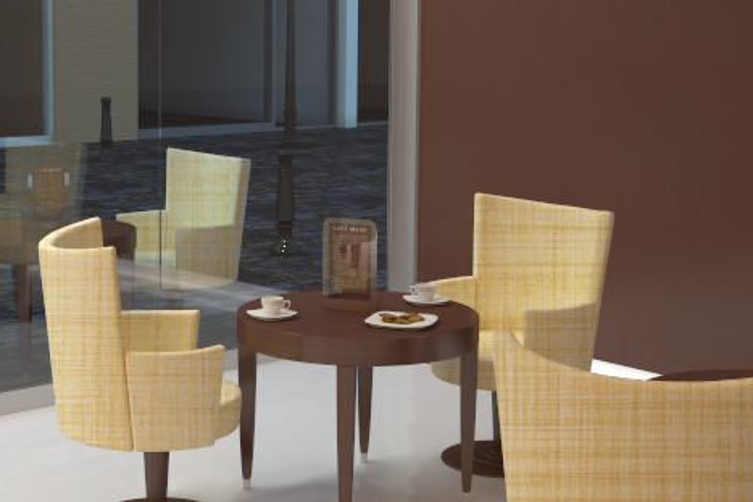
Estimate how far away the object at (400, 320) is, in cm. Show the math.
Opposite edges: (365, 318), (434, 323)
True size ~ 24.0 cm
Size in pixels = sqrt((434 - 365)**2 + (323 - 318)**2) = 69 px
Focal length ~ 1430 px
Distance = focal length * true size / size in pixels = 1430 * 24.0 / 69 = 497.4 cm
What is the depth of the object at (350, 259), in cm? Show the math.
Opposite edges: (350, 218), (349, 310)
True size ~ 33.2 cm
Size in pixels = sqrt((350 - 349)**2 + (310 - 218)**2) = 92 px
Distance = focal length * true size / size in pixels = 1430 * 33.2 / 92 = 516.0 cm
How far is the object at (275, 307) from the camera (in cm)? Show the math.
Opposite edges: (247, 310), (296, 311)
True size ~ 17.5 cm
Size in pixels = sqrt((296 - 247)**2 + (311 - 310)**2) = 49 px
Distance = focal length * true size / size in pixels = 1430 * 17.5 / 49 = 510.7 cm
